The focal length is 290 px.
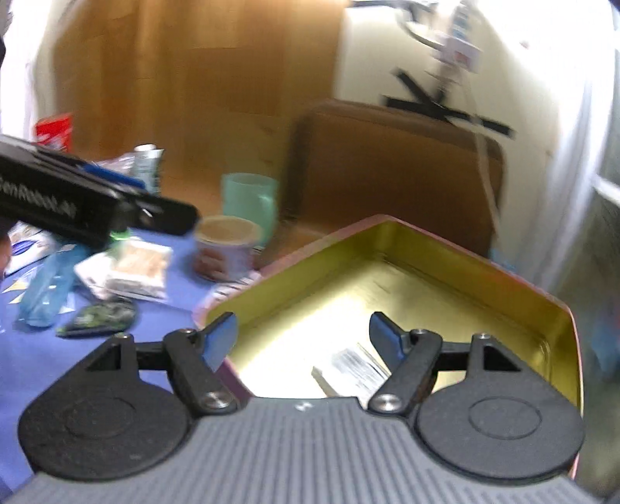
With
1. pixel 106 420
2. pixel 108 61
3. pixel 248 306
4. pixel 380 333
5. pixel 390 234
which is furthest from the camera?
pixel 108 61

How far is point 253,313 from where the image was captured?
247 millimetres

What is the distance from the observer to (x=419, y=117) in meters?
0.385

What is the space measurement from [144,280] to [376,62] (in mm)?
440

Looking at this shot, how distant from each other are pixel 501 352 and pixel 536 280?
0.520 metres

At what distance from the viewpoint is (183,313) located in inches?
10.92

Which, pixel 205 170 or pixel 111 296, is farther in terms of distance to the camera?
pixel 205 170

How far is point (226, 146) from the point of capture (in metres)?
0.486

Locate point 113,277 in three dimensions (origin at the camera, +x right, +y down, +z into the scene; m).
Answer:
(-0.203, 0.031, 0.264)

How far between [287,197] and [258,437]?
1.466 feet

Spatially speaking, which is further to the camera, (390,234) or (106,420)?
(390,234)

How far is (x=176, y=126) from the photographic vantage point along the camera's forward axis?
48.5 centimetres

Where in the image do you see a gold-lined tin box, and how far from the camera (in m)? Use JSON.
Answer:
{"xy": [446, 264], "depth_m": 0.351}

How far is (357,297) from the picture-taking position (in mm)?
321

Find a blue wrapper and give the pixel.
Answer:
[47,291]

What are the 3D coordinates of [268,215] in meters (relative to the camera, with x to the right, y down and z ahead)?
(-0.044, -0.045, 0.392)

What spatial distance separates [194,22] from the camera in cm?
37.9

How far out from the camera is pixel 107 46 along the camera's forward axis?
0.413 m

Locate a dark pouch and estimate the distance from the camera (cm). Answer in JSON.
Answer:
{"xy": [101, 316], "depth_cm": 23.3}

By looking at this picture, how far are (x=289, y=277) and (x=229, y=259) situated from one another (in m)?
0.093

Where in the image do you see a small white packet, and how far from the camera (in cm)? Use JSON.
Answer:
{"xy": [349, 368], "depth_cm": 22.1}
